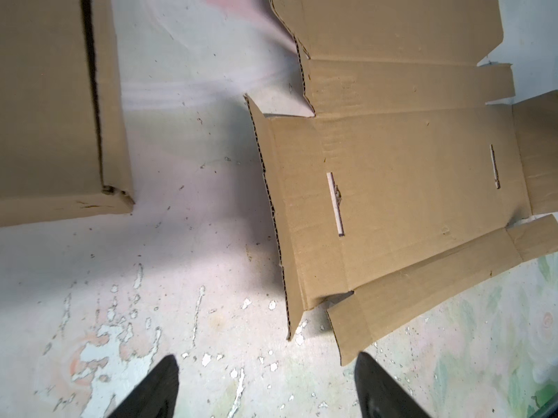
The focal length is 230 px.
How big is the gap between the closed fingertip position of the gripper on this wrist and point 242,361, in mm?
109

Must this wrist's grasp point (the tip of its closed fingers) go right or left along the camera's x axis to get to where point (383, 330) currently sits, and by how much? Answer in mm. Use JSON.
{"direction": "right", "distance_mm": 113}

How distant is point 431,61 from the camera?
31.2cm

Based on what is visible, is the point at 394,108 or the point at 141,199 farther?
the point at 394,108

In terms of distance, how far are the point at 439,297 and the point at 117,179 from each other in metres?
0.334

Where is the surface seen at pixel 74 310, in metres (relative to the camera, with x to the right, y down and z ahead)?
(-0.134, 0.061, 0.140)

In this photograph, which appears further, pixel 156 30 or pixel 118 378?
pixel 156 30

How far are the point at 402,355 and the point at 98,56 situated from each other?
13.32 inches

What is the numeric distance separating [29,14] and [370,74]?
27.1 centimetres

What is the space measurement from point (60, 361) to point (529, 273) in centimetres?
56.3

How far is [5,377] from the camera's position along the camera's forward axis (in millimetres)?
122

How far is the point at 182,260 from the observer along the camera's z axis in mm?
170

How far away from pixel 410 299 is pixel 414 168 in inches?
5.40

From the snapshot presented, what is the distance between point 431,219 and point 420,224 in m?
0.020

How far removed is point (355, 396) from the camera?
0.220 meters

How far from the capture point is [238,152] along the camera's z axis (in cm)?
19.8

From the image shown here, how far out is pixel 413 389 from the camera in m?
0.252

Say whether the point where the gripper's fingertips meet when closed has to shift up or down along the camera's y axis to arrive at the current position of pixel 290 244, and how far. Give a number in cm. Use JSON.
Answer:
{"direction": "up", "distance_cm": 3.0}

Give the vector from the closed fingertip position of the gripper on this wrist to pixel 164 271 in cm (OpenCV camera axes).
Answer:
(-7.7, -1.5, 7.5)

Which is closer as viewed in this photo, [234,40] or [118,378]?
[118,378]

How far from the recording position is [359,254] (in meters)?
0.238

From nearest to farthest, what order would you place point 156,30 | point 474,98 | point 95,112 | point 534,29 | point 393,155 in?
point 95,112 < point 156,30 < point 393,155 < point 474,98 < point 534,29

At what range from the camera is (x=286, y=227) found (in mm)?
189

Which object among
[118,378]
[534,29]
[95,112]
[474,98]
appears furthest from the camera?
[534,29]

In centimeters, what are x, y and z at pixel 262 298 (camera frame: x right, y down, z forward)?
(-1.4, 7.1, 19.2)

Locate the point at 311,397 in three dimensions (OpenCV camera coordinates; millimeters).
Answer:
(29, 159, 201)

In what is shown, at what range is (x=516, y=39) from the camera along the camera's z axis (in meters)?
0.402
